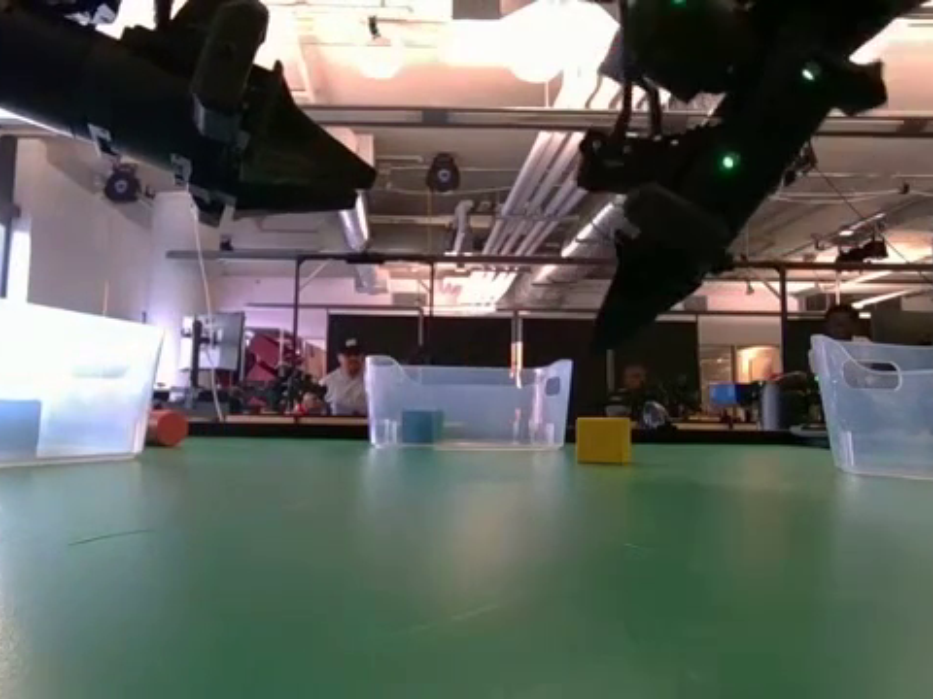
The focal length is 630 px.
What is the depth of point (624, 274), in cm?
37.4
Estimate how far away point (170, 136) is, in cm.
33.0
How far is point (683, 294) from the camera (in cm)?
36.0
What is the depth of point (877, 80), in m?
0.355
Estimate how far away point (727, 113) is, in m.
0.372
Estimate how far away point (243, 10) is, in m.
0.273
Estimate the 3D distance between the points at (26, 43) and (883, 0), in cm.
45.3
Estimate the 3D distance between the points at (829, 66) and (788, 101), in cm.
2.6
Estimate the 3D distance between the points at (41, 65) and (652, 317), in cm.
35.0
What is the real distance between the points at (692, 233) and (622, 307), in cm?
7.1
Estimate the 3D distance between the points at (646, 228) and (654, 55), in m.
0.121
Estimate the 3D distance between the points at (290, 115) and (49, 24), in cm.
12.2
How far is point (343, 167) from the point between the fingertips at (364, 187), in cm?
3.2
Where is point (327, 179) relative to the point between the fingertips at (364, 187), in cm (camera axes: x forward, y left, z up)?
-3.4, 1.8, -0.4
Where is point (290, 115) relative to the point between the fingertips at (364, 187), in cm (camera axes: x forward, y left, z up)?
-4.6, 3.6, 2.6
